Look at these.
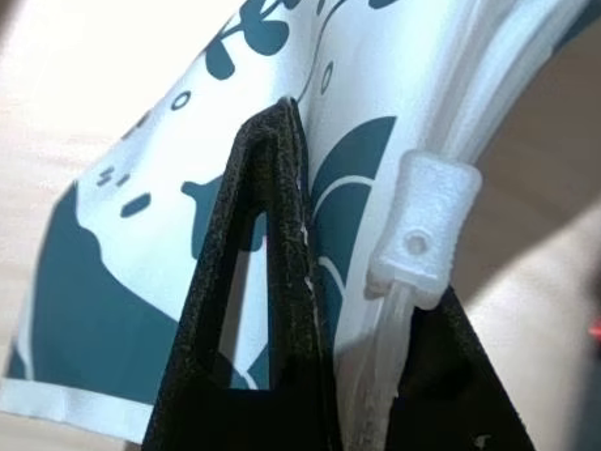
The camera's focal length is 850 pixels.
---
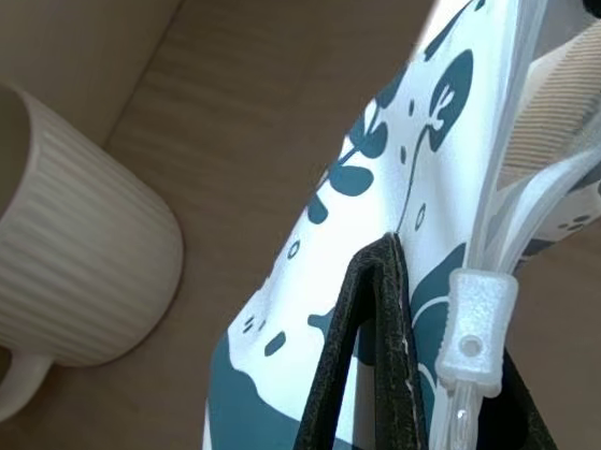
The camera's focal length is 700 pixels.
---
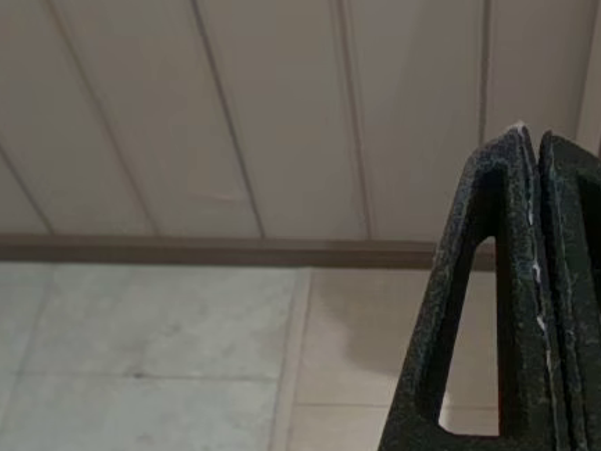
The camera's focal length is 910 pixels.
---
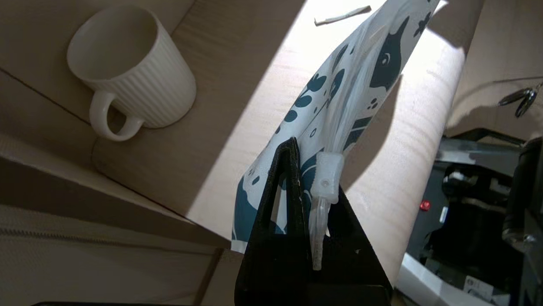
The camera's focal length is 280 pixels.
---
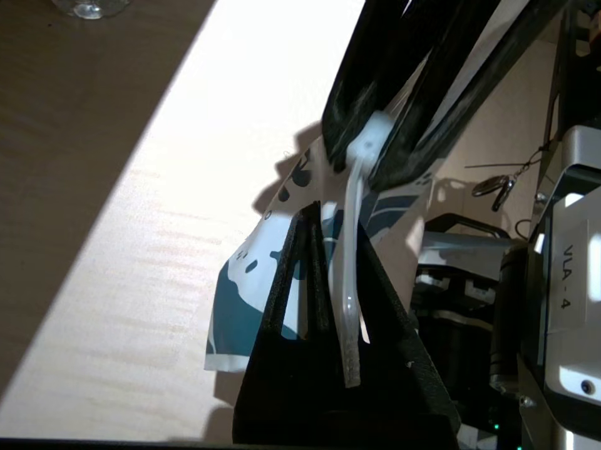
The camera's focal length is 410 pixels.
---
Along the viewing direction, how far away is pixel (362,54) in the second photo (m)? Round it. 0.33 meters
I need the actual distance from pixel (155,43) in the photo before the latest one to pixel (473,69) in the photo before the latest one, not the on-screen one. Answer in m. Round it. 1.25 meters
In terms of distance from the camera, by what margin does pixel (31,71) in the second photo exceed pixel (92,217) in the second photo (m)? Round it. 0.07 meters
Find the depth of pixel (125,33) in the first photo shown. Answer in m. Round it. 0.27 meters
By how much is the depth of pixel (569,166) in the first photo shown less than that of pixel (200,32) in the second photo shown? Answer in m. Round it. 0.12 meters
